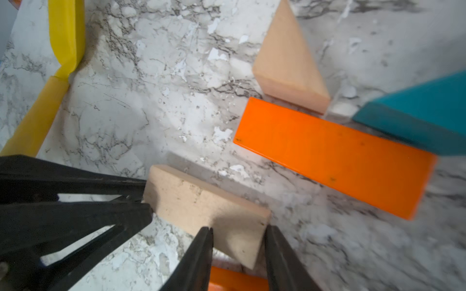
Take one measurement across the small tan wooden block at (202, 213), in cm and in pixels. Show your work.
Physical size: about 8.1 cm
Endpoints: (144, 188), (262, 240)
Apparent size = sqrt((262 - 144)^2 + (240 - 188)^2) = 129 px
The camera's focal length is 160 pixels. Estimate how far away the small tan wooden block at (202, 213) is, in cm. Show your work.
Distance from the camera = focal length * physical size / apparent size = 160 * 8.1 / 129 = 10.0 cm
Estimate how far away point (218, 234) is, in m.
0.093
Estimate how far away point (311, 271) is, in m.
0.088
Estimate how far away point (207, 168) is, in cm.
11.7
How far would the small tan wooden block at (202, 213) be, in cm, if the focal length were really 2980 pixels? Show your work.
Distance from the camera = focal length * physical size / apparent size = 2980 * 8.1 / 129 = 187.1 cm
